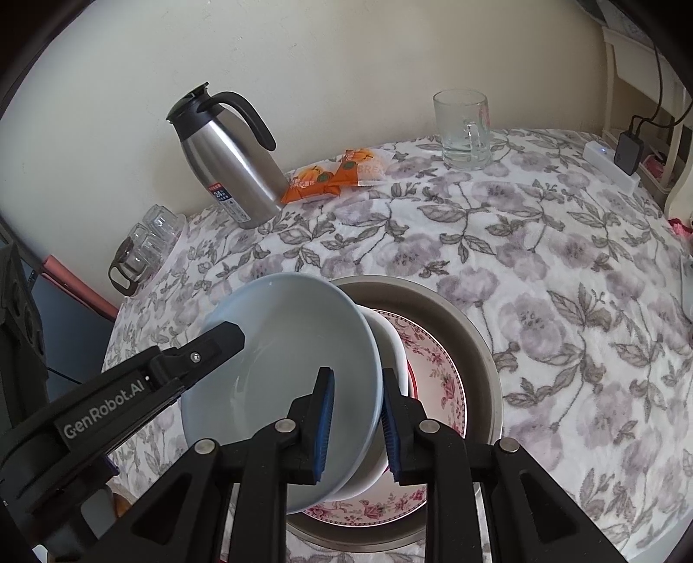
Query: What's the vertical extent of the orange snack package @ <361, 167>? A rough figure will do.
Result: Roughly 4 centimetres.
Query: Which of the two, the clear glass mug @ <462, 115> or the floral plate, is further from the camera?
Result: The clear glass mug.
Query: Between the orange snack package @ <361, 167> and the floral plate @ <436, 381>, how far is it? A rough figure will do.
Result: Roughly 32 centimetres.
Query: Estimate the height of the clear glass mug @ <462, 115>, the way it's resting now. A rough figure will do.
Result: Roughly 11 centimetres.
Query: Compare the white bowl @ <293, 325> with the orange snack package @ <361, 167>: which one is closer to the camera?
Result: The white bowl.
